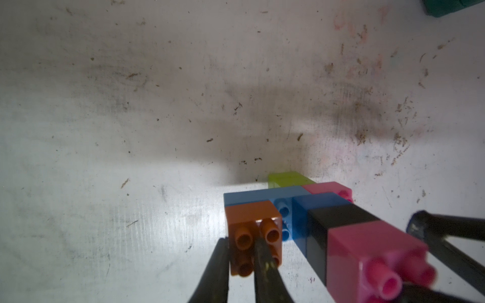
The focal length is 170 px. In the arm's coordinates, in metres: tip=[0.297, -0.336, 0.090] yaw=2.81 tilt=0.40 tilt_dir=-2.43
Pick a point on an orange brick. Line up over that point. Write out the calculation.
Orange brick: pixel (255, 221)
Where the gripper would land: (241, 246)
Error right in the image ≈ 0.006 m
Error up in the image ≈ 0.017 m
Image right, in the arm's axes = (cos(yaw), sin(yaw)) = (cos(2.81), sin(2.81)) = (-0.946, 0.326)
Image up, in the arm's axes = (-sin(yaw), cos(yaw)) = (-0.326, -0.946)
Move = error right × image right + error up × image up = 0.006 × (-0.946, 0.326) + 0.017 × (-0.326, -0.946) = (-0.011, -0.014) m
Goal = tip + move = (0.297, -0.336) + (-0.011, -0.014) = (0.286, -0.350) m
Length of the move = √((-0.011)² + (-0.014)²) = 0.018 m
Already lined up (within 0.02 m)? 0.018 < 0.02, so yes
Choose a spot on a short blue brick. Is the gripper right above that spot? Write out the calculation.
Short blue brick: pixel (304, 203)
Where the gripper would land: (241, 246)
Error right in the image ≈ 0.040 m
Error up in the image ≈ 0.019 m
Image right, in the arm's axes = (cos(yaw), sin(yaw)) = (cos(2.81), sin(2.81)) = (-0.946, 0.326)
Image up, in the arm's axes = (-sin(yaw), cos(yaw)) = (-0.326, -0.946)
Move = error right × image right + error up × image up = 0.040 × (-0.946, 0.326) + 0.019 × (-0.326, -0.946) = (-0.044, -0.005) m
Goal = tip + move = (0.297, -0.336) + (-0.044, -0.005) = (0.253, -0.341) m
Length of the move = √((-0.044)² + (-0.005)²) = 0.044 m
Lined up (within 0.02 m)? 0.044 ≥ 0.02, so no
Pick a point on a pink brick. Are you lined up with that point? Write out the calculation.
Pink brick: pixel (371, 251)
Where the gripper would land: (241, 246)
Error right in the image ≈ 0.043 m
Error up in the image ≈ 0.018 m (as if seen from straight overhead; perspective puts the point's pixel below the landing spot)
Image right, in the arm's axes = (cos(yaw), sin(yaw)) = (cos(2.81), sin(2.81)) = (-0.946, 0.326)
Image up, in the arm's axes = (-sin(yaw), cos(yaw)) = (-0.326, -0.946)
Move = error right × image right + error up × image up = 0.043 × (-0.946, 0.326) + 0.018 × (-0.326, -0.946) = (-0.047, -0.003) m
Goal = tip + move = (0.297, -0.336) + (-0.047, -0.003) = (0.250, -0.339) m
Length of the move = √((-0.047)² + (-0.003)²) = 0.047 m
Lined up (within 0.02 m)? 0.047 ≥ 0.02, so no
